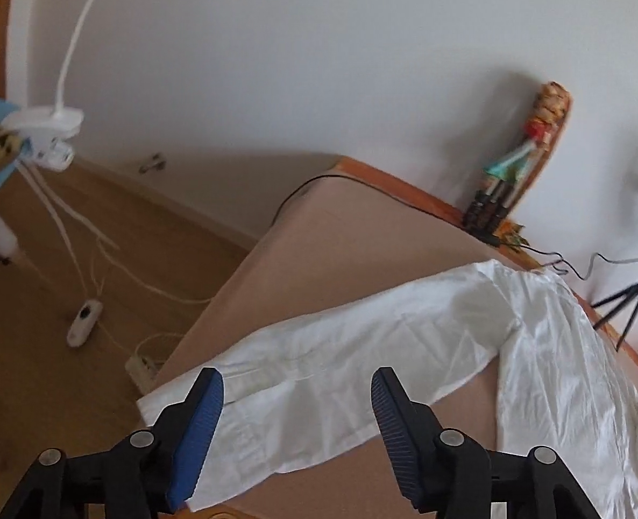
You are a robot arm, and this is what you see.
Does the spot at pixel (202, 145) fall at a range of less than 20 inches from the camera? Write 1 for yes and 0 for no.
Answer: 0
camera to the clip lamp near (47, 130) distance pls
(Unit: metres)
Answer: 0.253 metres
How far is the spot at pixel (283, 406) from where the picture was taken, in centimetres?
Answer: 20.9 centimetres
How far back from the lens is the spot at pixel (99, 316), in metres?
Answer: 0.529 metres
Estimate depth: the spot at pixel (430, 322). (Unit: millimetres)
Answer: 329 millimetres
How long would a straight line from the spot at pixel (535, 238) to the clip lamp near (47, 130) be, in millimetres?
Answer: 813 millimetres
